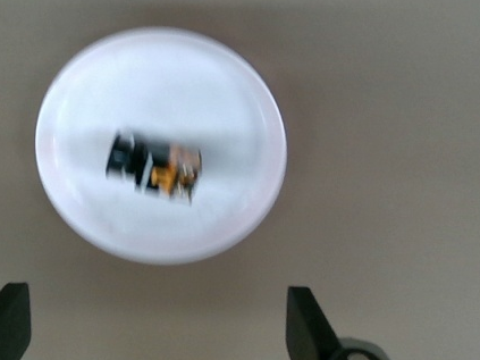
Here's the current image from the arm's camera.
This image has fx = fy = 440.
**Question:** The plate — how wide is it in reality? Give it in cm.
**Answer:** About 18.7 centimetres, judging by the image.

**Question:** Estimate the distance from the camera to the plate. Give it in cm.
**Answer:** The camera is 32.4 centimetres from the plate.

